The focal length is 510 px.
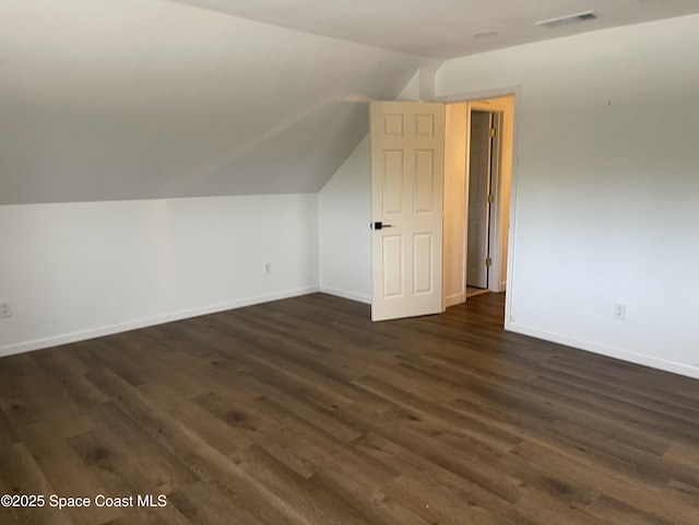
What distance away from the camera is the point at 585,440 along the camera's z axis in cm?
272

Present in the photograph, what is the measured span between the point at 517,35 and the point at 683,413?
282 cm

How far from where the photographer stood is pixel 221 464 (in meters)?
2.51

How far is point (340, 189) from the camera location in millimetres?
5793

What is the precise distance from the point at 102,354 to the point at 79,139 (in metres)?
1.66

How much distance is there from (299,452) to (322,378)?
0.94 m

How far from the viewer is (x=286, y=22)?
3369 mm

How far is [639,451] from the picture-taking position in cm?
261

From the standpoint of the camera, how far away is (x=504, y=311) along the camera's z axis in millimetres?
5305

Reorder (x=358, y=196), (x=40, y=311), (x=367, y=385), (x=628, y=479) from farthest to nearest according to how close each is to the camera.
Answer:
(x=358, y=196) → (x=40, y=311) → (x=367, y=385) → (x=628, y=479)

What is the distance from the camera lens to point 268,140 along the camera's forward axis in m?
4.77

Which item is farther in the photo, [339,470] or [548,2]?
[548,2]

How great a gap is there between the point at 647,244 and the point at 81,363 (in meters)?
4.26

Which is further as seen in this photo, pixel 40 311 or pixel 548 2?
pixel 40 311

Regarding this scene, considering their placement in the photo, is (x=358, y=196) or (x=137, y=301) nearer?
(x=137, y=301)

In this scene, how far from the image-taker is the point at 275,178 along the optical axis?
5422mm

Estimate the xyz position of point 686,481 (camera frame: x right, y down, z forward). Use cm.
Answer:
(155, 101, 235)

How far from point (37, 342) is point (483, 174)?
4.86m

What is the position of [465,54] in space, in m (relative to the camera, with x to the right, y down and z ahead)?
(1.03, -1.84, 4.52)

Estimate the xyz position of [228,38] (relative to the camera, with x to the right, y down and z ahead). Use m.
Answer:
(-0.79, -1.47, 3.36)

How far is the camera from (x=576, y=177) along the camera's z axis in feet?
13.1

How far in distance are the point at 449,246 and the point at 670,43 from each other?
258cm

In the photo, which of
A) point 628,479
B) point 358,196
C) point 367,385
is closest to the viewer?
point 628,479
